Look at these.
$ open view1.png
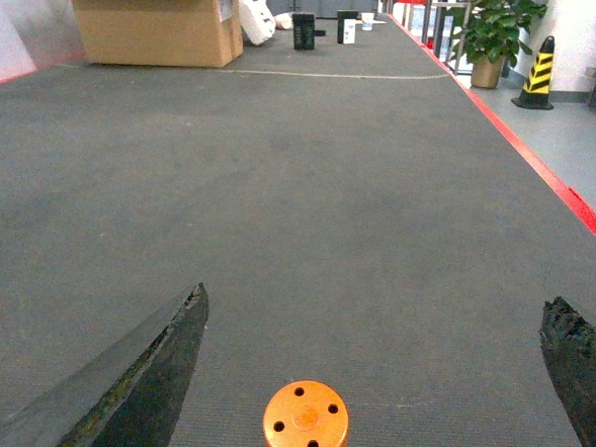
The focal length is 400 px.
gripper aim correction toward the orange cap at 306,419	left: 0.017 m, down: 0.137 m
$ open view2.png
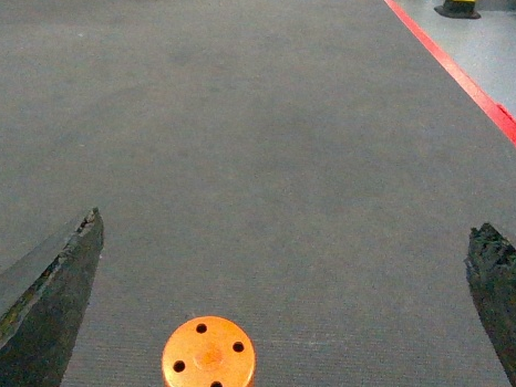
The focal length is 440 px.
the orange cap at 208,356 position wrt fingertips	left: 0.018 m, down: 0.134 m, forward: 0.056 m
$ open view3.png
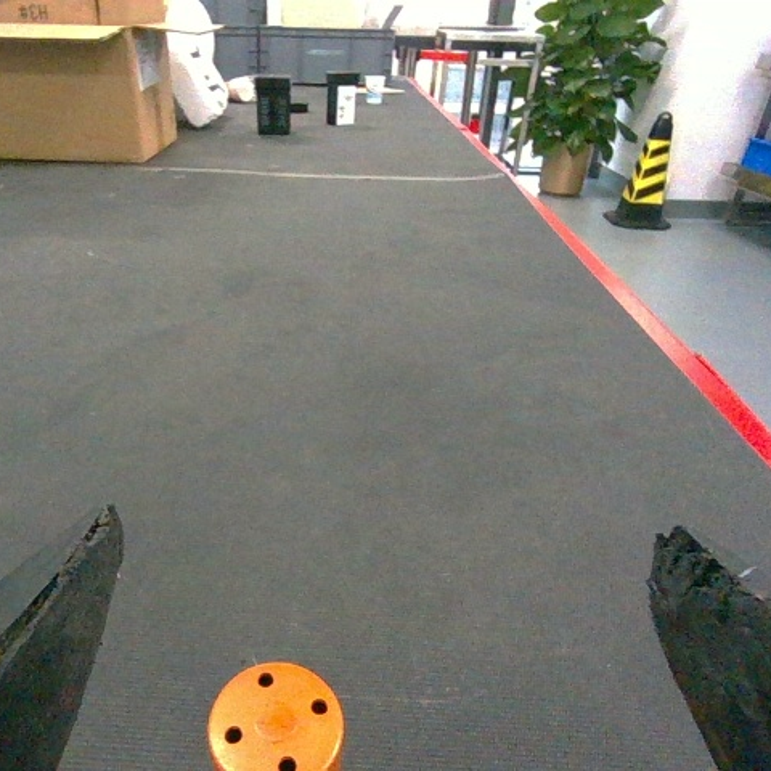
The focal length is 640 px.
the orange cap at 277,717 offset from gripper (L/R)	left: 0.017 m
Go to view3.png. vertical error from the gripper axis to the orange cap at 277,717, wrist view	down: 0.135 m
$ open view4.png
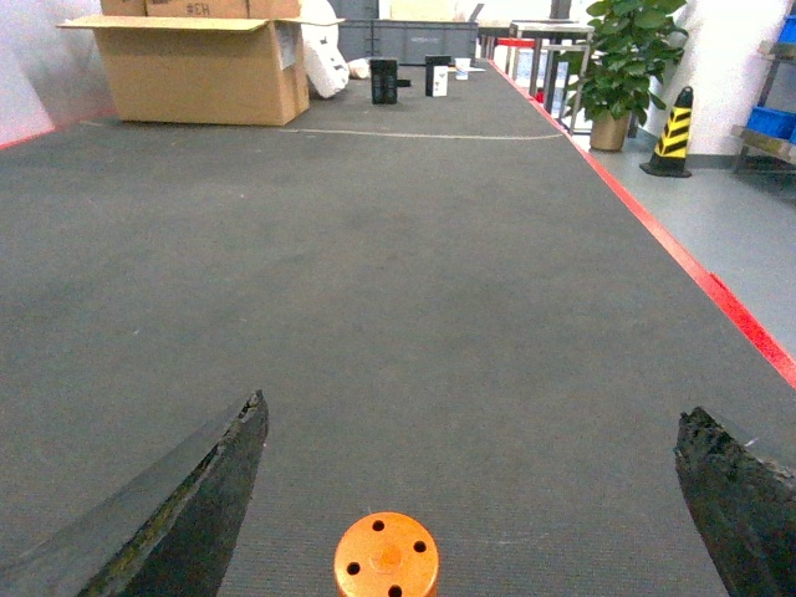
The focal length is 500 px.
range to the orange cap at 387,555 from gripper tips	0.149 m
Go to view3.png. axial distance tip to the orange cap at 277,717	0.058 m
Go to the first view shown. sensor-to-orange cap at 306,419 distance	0.219 m
